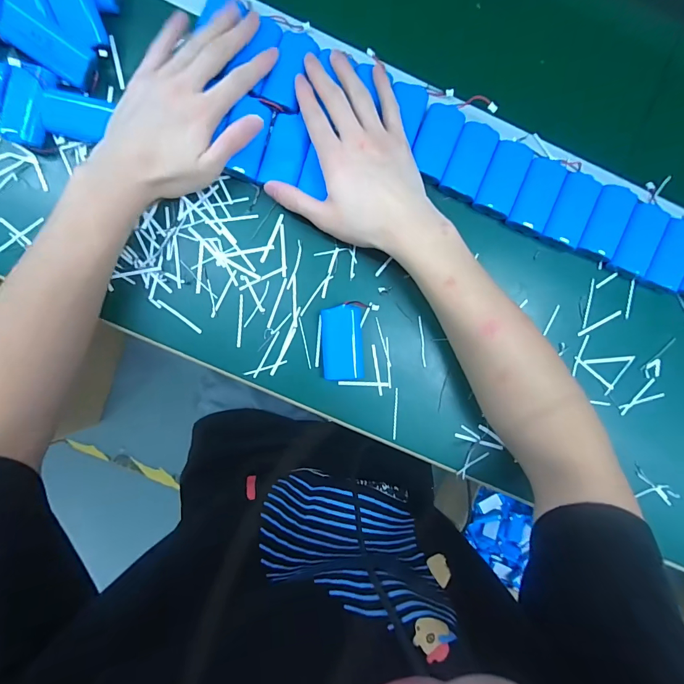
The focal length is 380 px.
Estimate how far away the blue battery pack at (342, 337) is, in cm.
36.9
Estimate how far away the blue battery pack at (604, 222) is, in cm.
37.6
